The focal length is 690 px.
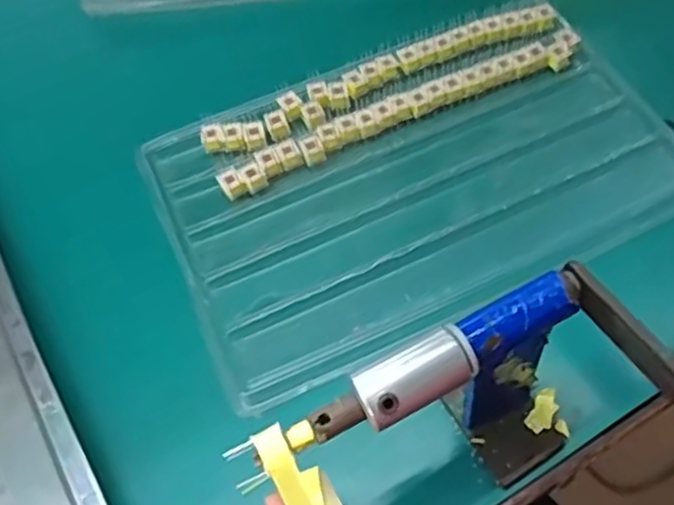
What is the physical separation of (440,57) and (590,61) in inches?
4.22

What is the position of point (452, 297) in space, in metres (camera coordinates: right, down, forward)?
(0.069, 0.027, 0.408)

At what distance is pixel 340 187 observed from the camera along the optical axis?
45.2 centimetres

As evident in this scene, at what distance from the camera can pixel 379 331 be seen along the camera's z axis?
15.77 inches

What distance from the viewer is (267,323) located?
0.40 m

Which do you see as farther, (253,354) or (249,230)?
(249,230)

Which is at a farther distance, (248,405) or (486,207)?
(486,207)

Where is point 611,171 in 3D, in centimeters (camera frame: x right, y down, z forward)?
(18.0, -5.3, 43.8)

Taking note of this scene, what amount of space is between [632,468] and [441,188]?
31.33 inches

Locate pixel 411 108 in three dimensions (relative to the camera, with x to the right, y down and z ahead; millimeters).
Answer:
(51, -99, 467)

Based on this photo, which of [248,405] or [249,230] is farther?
[249,230]

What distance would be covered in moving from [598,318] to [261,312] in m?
0.20

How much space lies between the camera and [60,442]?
1.195ft

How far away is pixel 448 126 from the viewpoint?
47.6cm

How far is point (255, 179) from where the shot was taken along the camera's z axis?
0.45m

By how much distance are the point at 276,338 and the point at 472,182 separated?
0.525 ft

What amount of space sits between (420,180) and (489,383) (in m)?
0.14

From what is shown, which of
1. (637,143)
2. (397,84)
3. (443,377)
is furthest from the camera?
(397,84)

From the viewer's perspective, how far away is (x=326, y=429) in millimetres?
258

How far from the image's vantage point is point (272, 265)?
430 millimetres

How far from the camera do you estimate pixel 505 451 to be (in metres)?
0.35

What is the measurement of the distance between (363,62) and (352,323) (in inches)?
7.62

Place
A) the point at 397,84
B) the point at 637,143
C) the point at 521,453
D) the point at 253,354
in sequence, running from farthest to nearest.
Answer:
1. the point at 397,84
2. the point at 637,143
3. the point at 253,354
4. the point at 521,453
